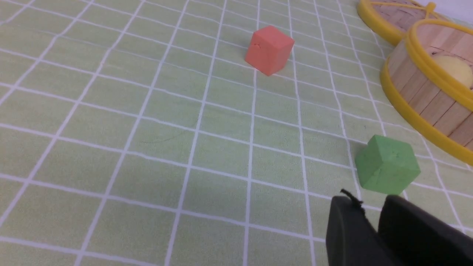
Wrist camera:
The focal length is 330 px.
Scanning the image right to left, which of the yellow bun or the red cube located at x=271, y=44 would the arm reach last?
The red cube.
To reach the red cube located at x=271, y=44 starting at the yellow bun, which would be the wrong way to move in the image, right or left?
Right.
